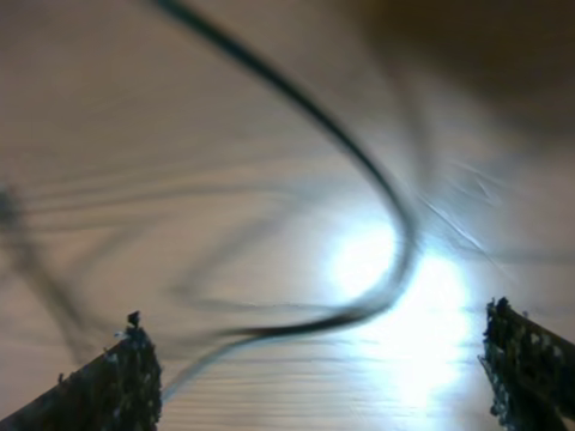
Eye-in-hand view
**Question:** depth from camera for point x=44, y=59
**Answer:** Looks like 21.1 cm.

**Question:** Point x=116, y=273 vs point x=504, y=168: is the first one nearer the camera?
**Answer:** No

**Question:** Work out how far point x=135, y=297 is from the camera's viewpoint.
**Answer:** I'd estimate 24.4 cm.

**Question:** Give the 3D distance separating point x=116, y=273 and point x=441, y=182.
**Answer:** It's about 19.5 cm.

